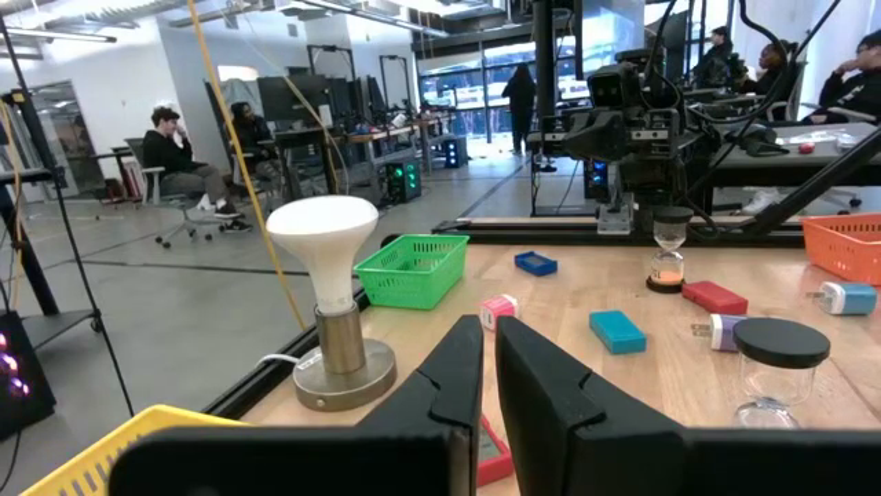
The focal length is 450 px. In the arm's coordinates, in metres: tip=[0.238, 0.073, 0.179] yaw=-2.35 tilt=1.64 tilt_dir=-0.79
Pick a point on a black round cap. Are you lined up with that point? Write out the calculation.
Black round cap: at (781, 343)
Going straight down, the gripper lands: below the image
Error right in the image ≈ 0.171 m
Error up in the image ≈ 0.127 m
Image right, in the arm's axes = (cos(yaw), sin(yaw)) = (cos(-2.35), sin(-2.35)) = (-0.703, -0.711)
Image up, in the arm's axes = (-sin(yaw), cos(yaw)) = (0.711, -0.703)
Move = error right × image right + error up × image up = 0.171 × (-0.703, -0.711) + 0.127 × (0.711, -0.703) = (-0.030, -0.211) m
Target = tip + move = (0.238, 0.073) + (-0.030, -0.211) = (0.208, -0.138) m
Length of the move = √((-0.030)² + (-0.211)²) = 0.213 m
Lined up (within 0.02 m)? 0.213 ≥ 0.02, so no
